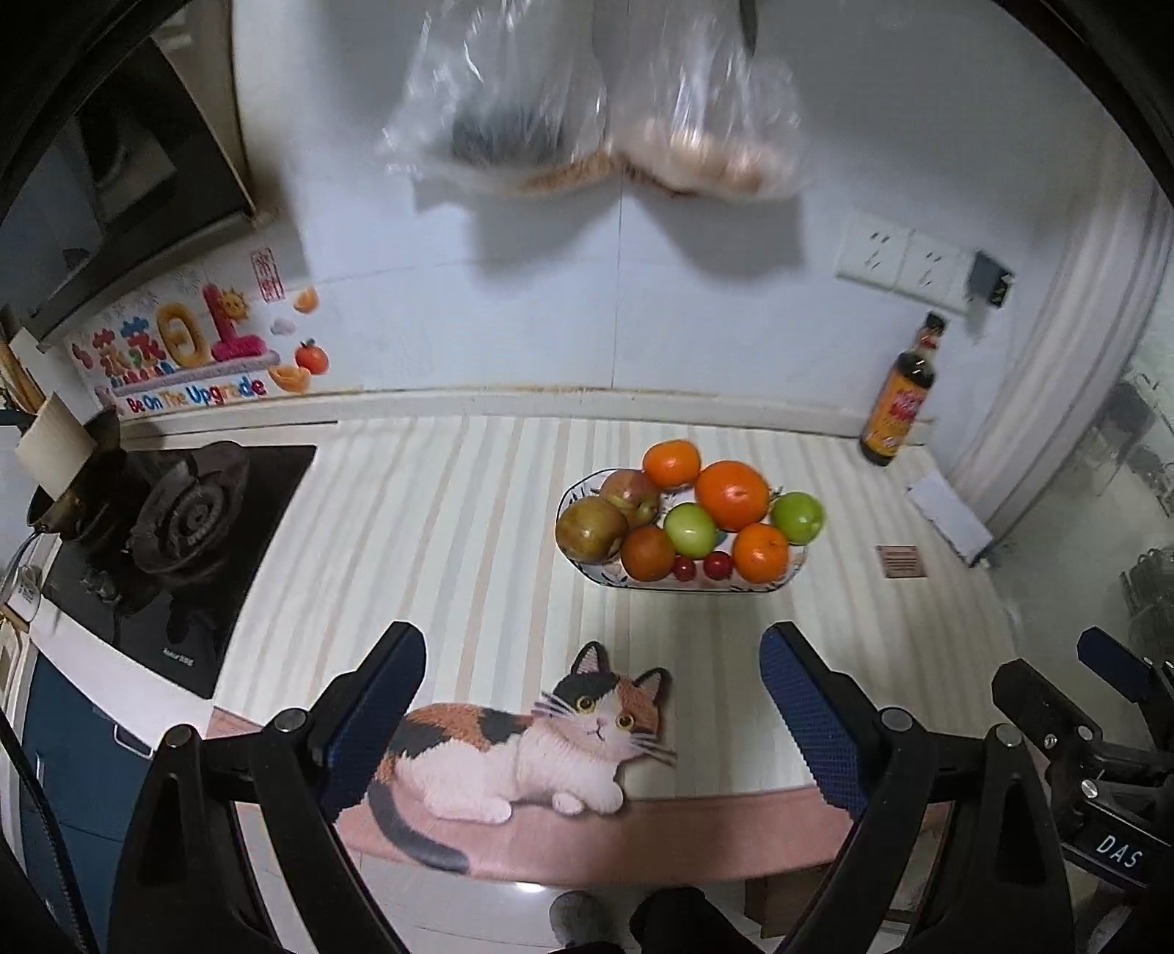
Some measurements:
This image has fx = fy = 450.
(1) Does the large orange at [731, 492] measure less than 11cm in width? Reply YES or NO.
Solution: YES
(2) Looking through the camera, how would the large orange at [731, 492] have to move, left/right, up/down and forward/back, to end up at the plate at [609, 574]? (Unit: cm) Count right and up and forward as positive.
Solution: (-12.3, -8.2, 0.5)
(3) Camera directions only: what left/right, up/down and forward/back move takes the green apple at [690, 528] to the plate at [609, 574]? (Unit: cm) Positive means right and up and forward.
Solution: (-7.9, -4.7, 1.1)
